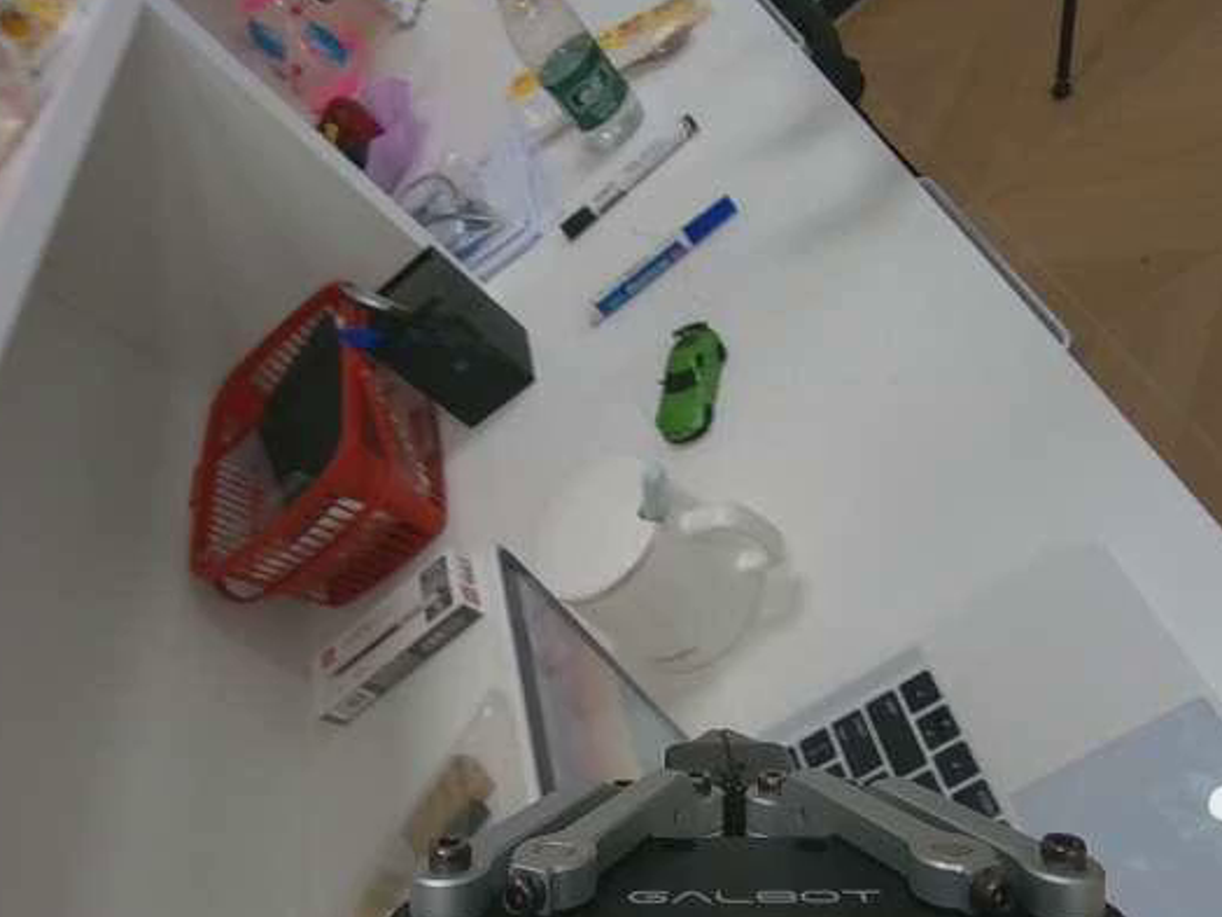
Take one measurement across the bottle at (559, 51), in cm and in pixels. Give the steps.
True size: about 5.6 cm
Endpoints: (534, 71), (587, 30)
Apparent size = sqrt((587 - 534)^2 + (71 - 30)^2) = 67 px
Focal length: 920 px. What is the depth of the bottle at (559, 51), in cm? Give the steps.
Depth = focal length * true size / apparent size = 920 * 5.6 / 67 = 76.9 cm
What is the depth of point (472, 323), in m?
0.685
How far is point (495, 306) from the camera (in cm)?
74.1
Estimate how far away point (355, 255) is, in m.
0.764
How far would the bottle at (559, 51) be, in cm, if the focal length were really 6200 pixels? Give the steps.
Depth = focal length * true size / apparent size = 6200 * 5.6 / 67 = 518.2 cm
